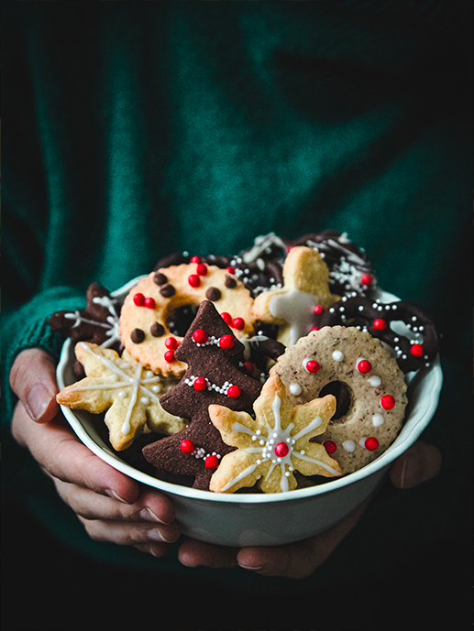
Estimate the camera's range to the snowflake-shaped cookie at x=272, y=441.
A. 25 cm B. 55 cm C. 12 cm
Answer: A
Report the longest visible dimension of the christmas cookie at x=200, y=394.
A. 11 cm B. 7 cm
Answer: B
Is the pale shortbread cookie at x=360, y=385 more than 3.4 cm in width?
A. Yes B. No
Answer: A
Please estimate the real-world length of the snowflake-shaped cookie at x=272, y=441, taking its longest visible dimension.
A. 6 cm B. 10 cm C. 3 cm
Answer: A
